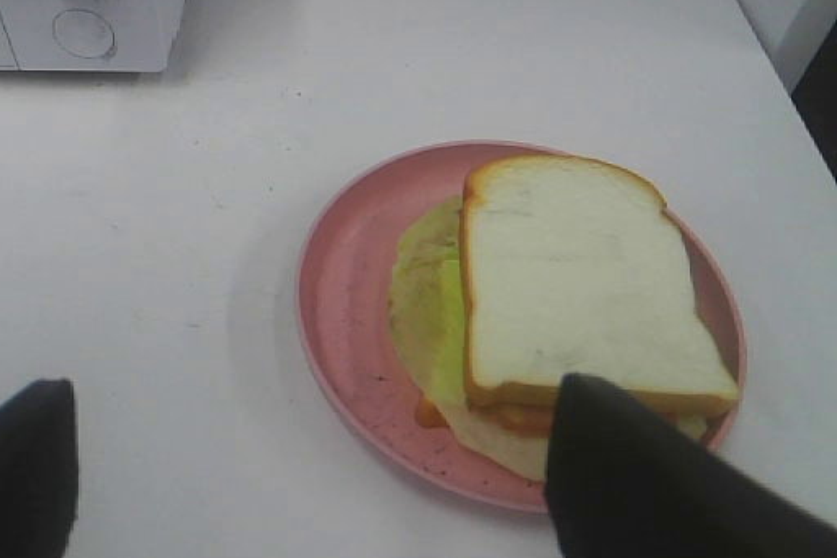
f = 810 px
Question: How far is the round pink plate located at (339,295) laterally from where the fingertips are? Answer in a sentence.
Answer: Laterally, the round pink plate located at (339,295) lies away from the gripper tips by 0.019m to the right.

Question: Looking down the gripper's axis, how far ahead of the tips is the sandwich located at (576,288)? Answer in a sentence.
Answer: Measured along the approach axis, the fingertips are short of the sandwich located at (576,288) by 0.231m.

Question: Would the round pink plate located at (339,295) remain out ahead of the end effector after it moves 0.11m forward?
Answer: yes

